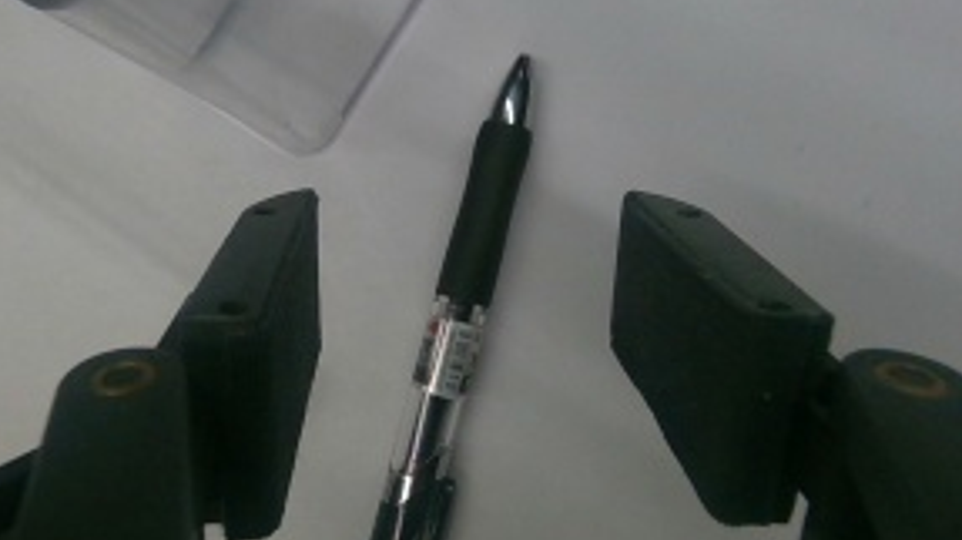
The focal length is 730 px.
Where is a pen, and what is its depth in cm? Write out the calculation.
Position in the image: (410, 524)
Endpoints: (427, 325), (482, 339)
Apparent size = sqrt((482 - 427)**2 + (339 - 325)**2) = 57 px
Actual size ~ 1.2 cm
Distance = focal length * actual size / apparent size = 730 * 1.2 / 57 = 15.4 cm
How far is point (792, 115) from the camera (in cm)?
14.7
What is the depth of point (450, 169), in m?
0.163
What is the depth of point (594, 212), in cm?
15.4
